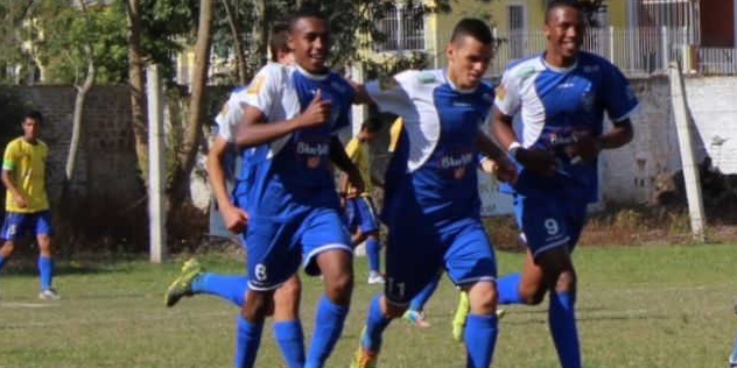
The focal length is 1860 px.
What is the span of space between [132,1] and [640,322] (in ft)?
51.1

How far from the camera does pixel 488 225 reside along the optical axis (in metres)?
28.8

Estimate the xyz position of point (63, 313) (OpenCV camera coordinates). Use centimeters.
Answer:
(-296, 126, 1800)

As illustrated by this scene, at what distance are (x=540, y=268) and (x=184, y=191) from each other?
20.7 m

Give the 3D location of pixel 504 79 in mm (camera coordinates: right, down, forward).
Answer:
(696, -535, 9595)

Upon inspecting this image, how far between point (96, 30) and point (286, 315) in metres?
20.5

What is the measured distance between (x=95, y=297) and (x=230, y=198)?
11.9 m

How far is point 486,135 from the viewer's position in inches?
373

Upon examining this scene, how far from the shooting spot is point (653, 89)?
111 feet

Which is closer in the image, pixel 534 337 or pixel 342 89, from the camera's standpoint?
pixel 342 89

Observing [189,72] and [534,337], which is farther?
[189,72]

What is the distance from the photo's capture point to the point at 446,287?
21539mm

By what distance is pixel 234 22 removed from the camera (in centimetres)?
3211

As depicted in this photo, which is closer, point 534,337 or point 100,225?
point 534,337

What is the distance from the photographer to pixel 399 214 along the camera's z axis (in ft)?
30.2

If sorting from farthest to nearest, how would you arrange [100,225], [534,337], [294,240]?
[100,225] > [534,337] > [294,240]

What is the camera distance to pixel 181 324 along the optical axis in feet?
53.6

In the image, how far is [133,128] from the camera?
99.2 feet

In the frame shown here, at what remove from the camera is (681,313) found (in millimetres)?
16421

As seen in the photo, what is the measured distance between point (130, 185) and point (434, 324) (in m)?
15.2

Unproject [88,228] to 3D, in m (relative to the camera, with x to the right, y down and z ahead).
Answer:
(-4.27, 0.68, 28.28)

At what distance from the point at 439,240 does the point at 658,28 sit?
35.2 meters

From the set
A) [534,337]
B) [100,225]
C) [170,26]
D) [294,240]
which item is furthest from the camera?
[170,26]
